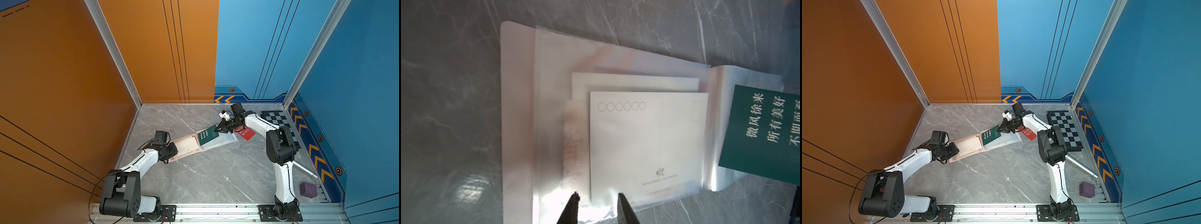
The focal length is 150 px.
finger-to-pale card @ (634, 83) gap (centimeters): 10
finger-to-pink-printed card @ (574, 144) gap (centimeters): 4
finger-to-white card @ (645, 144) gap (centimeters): 7
